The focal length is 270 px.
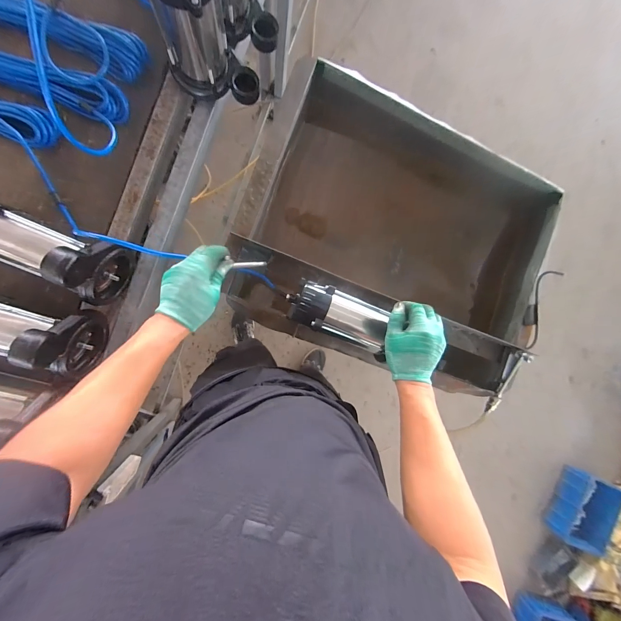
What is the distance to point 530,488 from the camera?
5.030ft

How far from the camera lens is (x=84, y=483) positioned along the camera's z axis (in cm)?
30.2

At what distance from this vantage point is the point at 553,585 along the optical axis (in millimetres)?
1546

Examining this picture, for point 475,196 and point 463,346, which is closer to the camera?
point 463,346

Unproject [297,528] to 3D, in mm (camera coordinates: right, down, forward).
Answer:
(-9, 156, 196)

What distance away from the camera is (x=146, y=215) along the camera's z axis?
0.574 meters

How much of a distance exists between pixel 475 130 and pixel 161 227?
6.002 ft

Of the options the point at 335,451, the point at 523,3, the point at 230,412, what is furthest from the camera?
the point at 523,3

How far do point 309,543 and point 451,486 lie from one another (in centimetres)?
26.8

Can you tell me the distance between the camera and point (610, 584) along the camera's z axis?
1.474 metres

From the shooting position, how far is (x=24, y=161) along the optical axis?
0.496 meters

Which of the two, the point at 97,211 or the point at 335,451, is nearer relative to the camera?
the point at 335,451

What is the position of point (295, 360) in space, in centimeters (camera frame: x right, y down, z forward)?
(-7.4, 25.4, 139.1)

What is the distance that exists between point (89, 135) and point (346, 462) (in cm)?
72.5

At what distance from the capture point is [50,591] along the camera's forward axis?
6.00 inches

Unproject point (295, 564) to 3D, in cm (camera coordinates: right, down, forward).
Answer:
(-0.9, 16.2, 17.5)

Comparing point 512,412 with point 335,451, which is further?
point 512,412

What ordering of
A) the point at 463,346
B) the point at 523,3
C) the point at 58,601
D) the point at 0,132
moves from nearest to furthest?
the point at 58,601 < the point at 0,132 < the point at 463,346 < the point at 523,3

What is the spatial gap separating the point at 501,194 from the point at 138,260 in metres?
0.896

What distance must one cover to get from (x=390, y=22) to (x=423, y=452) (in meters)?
1.915

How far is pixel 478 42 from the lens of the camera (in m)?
1.421

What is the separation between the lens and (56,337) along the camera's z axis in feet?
1.349

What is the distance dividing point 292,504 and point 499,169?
864 mm
